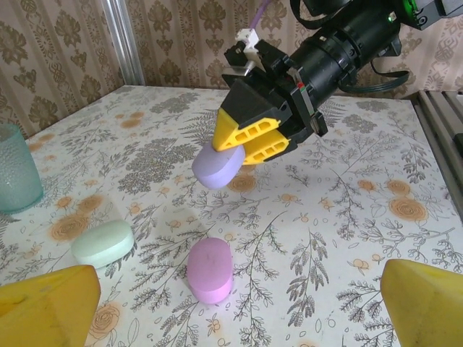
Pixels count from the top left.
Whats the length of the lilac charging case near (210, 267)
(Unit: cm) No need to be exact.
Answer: Somewhere around 6 centimeters.
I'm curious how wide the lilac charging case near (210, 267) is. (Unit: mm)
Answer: My estimate is 40 millimeters.
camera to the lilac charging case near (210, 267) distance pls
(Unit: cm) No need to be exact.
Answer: Roughly 25 centimeters.
